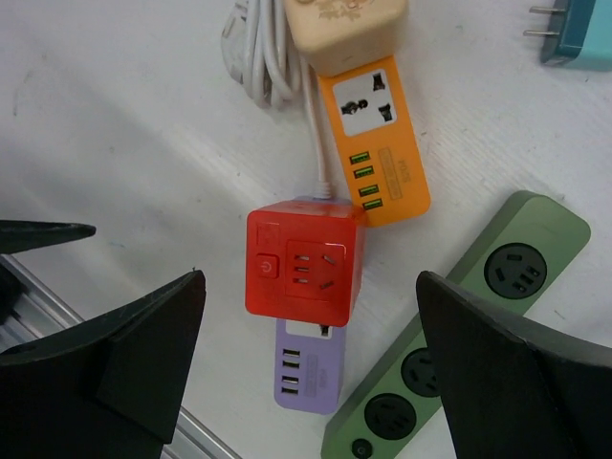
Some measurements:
Quick one: tapping the teal USB plug to move it nearer the red cube adapter. right or left side, as seen in the image?
right
From the camera's view, to which side is the teal USB plug displaced from the gripper, right or left?
right
If things can only be pushed leftward in the camera's view, which of the green power strip at (534, 236) or the orange USB strip at (364, 99) should be pushed to widen the gap between them?
the orange USB strip
Treating the picture as a map oriented with south at the top, which is further south: the teal USB plug or the red cube adapter?
the teal USB plug
If the green power strip at (534, 236) were pushed straight toward the red cube adapter, which way would it move from the camera's view, left or right?
left
